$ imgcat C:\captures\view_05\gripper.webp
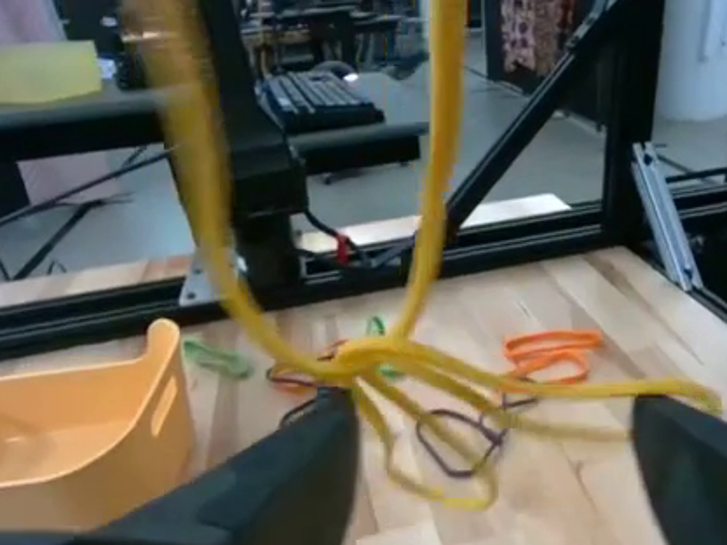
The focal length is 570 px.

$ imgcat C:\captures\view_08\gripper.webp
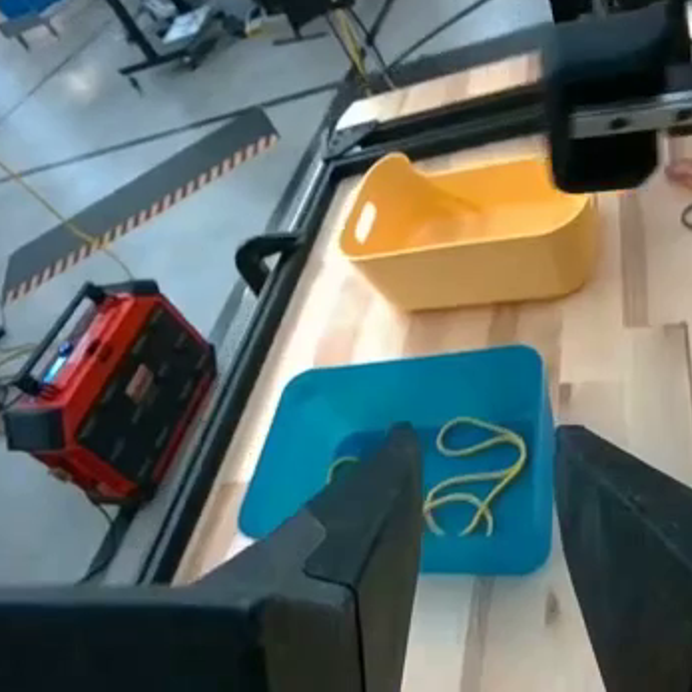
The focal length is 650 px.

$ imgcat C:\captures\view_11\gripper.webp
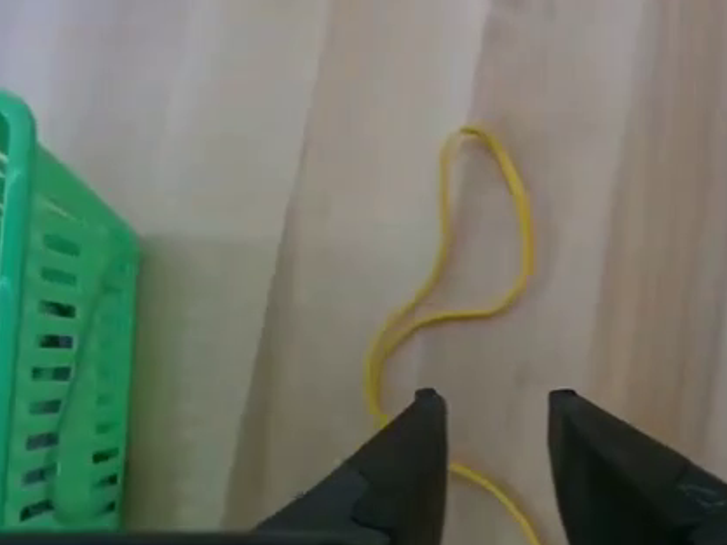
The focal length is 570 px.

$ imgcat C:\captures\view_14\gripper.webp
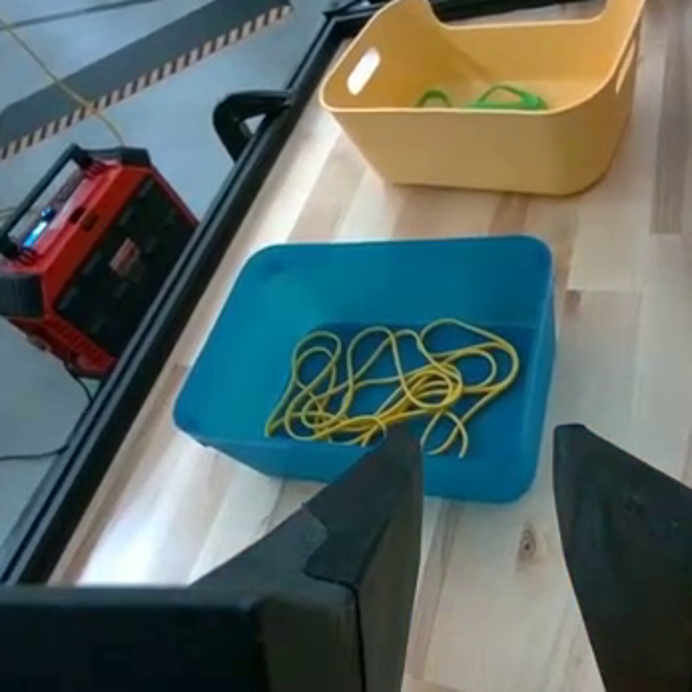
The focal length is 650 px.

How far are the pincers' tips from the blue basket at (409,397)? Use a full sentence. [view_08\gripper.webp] The blue basket at (409,397) is located 342mm from the end effector's fingertips.
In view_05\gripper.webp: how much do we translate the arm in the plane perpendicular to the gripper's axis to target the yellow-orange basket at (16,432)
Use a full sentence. Aligning the claw with the yellow-orange basket at (16,432) in the end effector's frame takes 310mm to the left and 153mm down.
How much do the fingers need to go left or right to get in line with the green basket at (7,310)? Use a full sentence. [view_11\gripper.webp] Relative to the jaws, the side-to-side position of the green basket at (7,310) is 94mm to the left.
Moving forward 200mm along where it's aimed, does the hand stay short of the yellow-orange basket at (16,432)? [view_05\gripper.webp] yes
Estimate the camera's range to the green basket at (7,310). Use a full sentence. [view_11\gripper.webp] The green basket at (7,310) lies at roughly 106mm from the camera.
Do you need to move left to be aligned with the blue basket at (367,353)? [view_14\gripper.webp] yes
